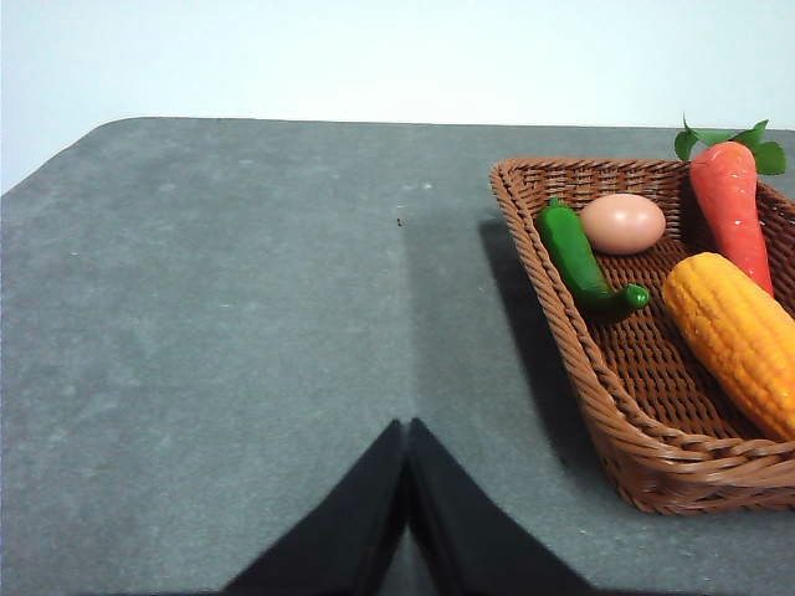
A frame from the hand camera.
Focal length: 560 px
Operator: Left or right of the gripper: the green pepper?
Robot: Right.
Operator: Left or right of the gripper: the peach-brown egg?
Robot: Right.
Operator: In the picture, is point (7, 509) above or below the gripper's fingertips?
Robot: Below.
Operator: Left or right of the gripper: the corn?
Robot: Right.
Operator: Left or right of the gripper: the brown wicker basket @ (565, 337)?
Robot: Right.
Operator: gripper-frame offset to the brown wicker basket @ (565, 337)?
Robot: 69 millimetres right, 32 millimetres down, 123 millimetres forward.
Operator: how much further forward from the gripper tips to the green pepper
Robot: 243 millimetres.
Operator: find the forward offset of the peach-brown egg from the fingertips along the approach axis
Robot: 283 millimetres.
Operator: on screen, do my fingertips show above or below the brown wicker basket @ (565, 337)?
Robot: Below.
